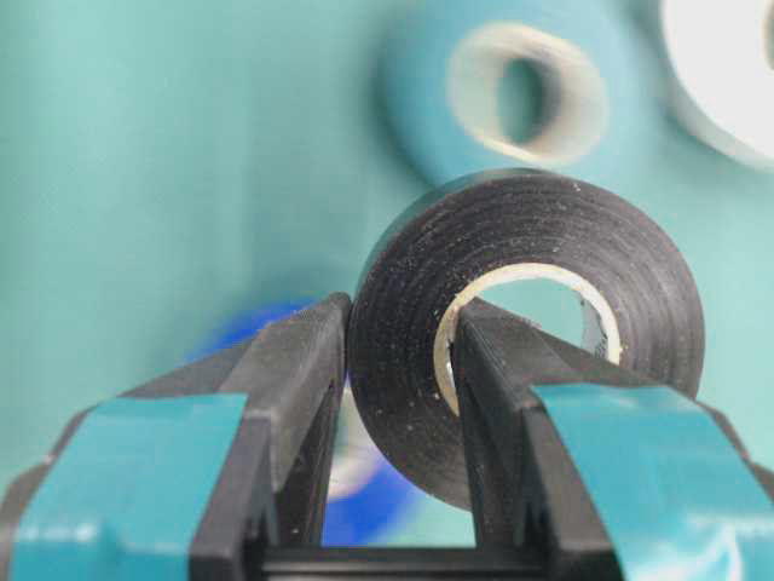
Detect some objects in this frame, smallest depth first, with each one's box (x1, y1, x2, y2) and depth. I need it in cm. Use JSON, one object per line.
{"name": "blue tape roll", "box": [383, 0, 657, 188], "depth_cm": 21.9}
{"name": "teal tape roll", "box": [383, 0, 657, 188], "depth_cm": 22.0}
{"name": "blue tape roll", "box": [192, 300, 417, 546], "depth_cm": 22.4}
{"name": "white tape roll", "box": [660, 0, 774, 166], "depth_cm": 22.8}

